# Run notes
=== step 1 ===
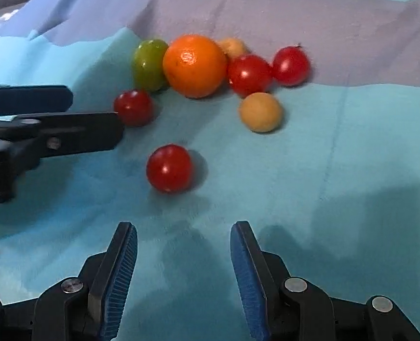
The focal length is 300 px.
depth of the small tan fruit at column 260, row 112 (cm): 17.5
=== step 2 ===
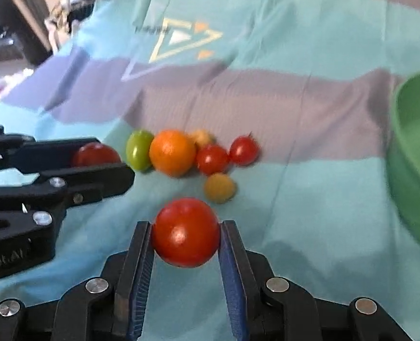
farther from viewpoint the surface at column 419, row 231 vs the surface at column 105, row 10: surface at column 105, row 10
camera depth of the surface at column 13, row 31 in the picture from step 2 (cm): 107.1
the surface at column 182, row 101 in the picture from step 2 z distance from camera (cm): 33.9
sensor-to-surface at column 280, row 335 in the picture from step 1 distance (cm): 6.8
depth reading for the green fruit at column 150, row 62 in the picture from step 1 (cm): 20.5
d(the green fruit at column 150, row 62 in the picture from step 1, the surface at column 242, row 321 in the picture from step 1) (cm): 17.9
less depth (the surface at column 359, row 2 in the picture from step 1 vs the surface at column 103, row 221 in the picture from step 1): surface at column 103, row 221 in the picture from step 1
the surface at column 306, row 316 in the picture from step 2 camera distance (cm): 6.8
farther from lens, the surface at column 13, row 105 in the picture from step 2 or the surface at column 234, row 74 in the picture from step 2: surface at column 13, row 105 in the picture from step 2
